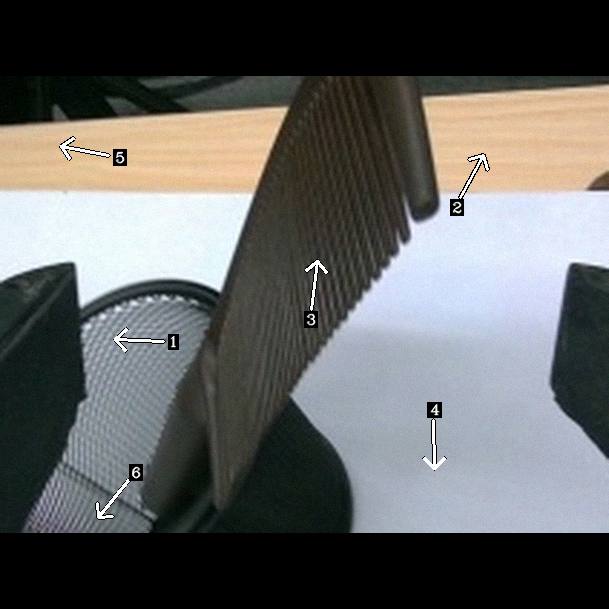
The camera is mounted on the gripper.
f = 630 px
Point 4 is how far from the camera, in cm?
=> 23.7 centimeters
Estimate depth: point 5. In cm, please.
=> 49.6 centimeters
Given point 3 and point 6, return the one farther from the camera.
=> Point 6
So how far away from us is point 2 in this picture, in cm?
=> 34.3 centimeters
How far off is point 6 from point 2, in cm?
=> 26.2 centimeters
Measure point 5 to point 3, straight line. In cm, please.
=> 46.4 centimeters
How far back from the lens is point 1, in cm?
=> 20.5 centimeters
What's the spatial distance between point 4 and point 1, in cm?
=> 12.4 centimeters
